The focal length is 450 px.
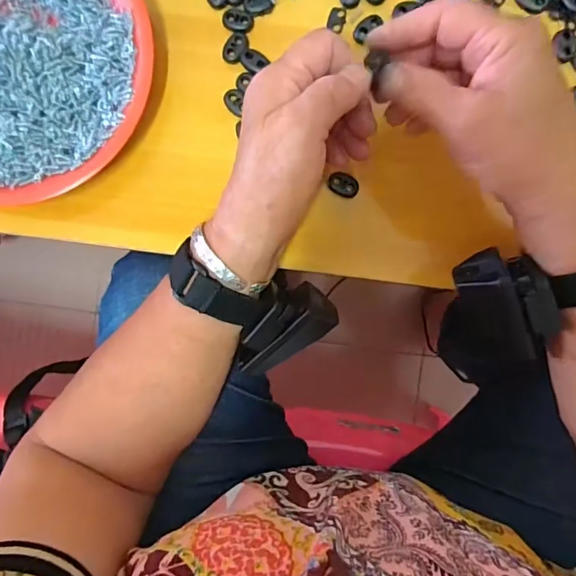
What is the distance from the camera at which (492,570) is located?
0.722 feet

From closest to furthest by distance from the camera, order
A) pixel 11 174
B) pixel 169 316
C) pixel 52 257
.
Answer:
pixel 169 316 → pixel 11 174 → pixel 52 257

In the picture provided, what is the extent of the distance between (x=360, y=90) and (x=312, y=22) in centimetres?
12.2

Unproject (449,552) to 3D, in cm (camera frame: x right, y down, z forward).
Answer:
(7.8, 12.9, 22.3)

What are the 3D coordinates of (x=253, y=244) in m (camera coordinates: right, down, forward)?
(-0.020, -0.024, 0.247)

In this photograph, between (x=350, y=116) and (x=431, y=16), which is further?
(x=350, y=116)

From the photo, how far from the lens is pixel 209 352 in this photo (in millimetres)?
275

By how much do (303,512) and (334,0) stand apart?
1.117 feet

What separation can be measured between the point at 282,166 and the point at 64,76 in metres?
0.188

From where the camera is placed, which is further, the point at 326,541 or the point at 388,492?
the point at 388,492

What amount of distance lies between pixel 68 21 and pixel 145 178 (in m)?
0.117

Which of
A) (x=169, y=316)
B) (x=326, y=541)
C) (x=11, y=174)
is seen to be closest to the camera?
(x=326, y=541)

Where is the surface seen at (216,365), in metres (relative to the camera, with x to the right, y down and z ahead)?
(-0.046, 0.049, 0.282)

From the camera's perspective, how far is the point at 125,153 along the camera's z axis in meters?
0.314

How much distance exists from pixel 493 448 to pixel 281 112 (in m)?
0.318

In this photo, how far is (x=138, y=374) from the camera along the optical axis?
0.267 meters

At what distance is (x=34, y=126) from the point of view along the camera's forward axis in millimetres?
302

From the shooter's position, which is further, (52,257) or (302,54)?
(52,257)

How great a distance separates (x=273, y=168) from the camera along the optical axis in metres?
0.226

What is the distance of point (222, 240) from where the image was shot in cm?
24.8

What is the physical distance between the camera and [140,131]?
12.43 inches

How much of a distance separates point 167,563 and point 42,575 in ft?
0.186

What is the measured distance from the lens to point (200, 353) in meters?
0.273
